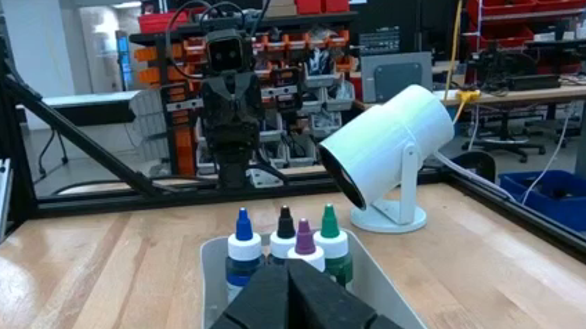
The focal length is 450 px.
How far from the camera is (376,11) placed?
424.5 cm

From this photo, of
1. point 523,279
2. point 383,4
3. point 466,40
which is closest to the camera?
point 523,279

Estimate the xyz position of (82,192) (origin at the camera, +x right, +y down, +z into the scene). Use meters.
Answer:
(-0.387, 0.051, 0.782)

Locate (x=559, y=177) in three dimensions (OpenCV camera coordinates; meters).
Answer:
(1.477, 0.082, 2.690)

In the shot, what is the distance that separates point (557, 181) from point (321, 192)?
2.381 metres

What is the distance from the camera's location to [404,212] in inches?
23.51

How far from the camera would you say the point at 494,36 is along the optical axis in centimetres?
380.1

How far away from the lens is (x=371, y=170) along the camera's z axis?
57.3 cm

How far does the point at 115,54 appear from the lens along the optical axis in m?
4.537

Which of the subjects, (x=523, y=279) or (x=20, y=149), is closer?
(x=523, y=279)

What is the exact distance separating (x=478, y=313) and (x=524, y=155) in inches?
145.28

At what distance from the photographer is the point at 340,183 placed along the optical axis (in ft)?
2.143

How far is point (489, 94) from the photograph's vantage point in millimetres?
2508

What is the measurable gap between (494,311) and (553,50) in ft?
10.908

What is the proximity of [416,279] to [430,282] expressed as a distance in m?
0.014

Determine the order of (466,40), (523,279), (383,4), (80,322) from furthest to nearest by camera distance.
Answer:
(383,4)
(466,40)
(523,279)
(80,322)

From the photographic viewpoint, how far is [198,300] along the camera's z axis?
17.92 inches

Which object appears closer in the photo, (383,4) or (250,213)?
(250,213)

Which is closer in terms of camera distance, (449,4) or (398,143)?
(398,143)

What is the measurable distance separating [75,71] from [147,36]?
2421 mm

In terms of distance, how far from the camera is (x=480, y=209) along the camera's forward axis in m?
0.673

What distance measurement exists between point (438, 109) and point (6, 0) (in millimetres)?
4963

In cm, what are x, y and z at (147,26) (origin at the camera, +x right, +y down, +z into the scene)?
(-84.3, -78.9, 256.0)
